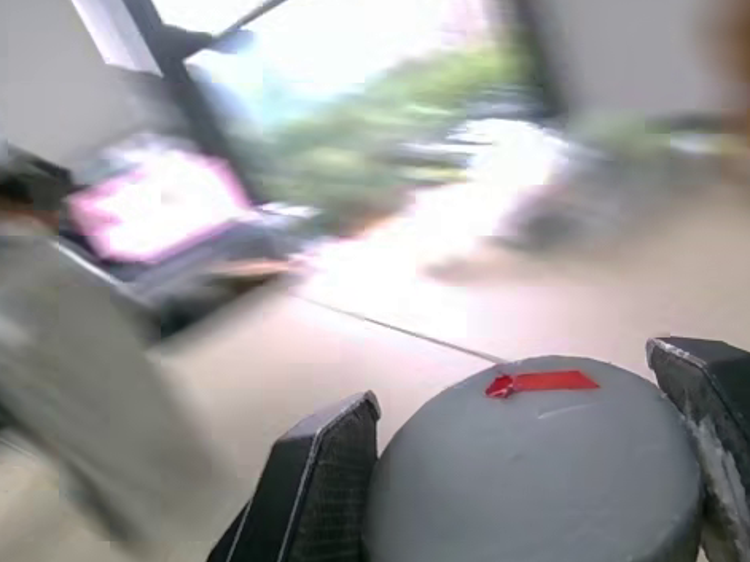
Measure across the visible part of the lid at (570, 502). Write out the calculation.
Real size ≈ 4.2 cm
Endpoints: (372, 559), (698, 466)
Size in the image = √((698 - 372)² + (559 - 466)²) = 339 px
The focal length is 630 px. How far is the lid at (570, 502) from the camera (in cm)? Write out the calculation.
Depth = focal length · real size / size in the image = 630 · 4.2 / 339 = 7.8 cm
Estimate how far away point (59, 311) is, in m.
0.193
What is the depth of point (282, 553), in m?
0.064
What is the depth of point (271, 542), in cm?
6.5
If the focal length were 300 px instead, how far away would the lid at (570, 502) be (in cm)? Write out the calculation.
Depth = focal length · real size / size in the image = 300 · 4.2 / 339 = 3.7 cm
